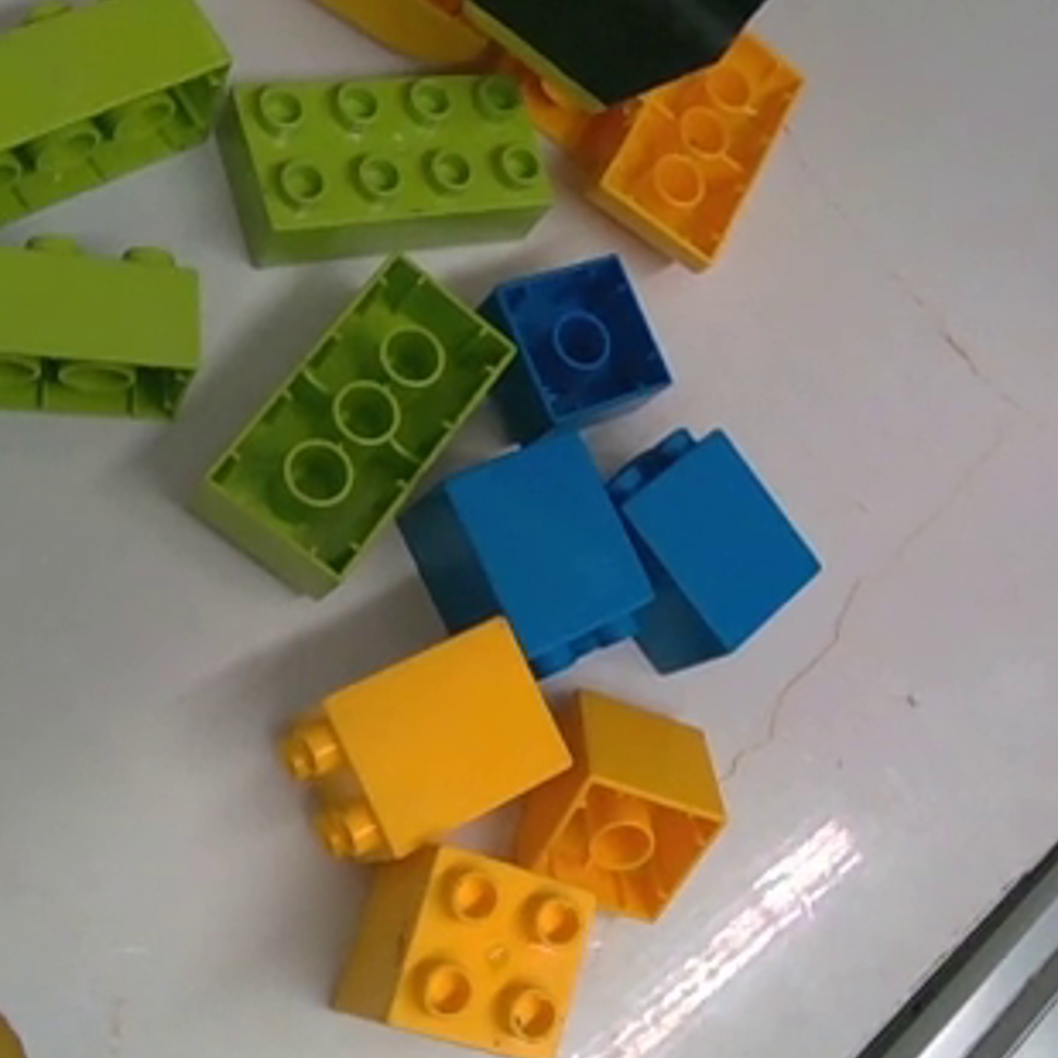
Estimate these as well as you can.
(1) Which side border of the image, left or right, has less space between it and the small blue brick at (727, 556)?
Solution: right
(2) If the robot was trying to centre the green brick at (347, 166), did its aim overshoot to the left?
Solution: no
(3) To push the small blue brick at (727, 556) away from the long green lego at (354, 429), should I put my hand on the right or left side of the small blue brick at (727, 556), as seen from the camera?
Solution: left
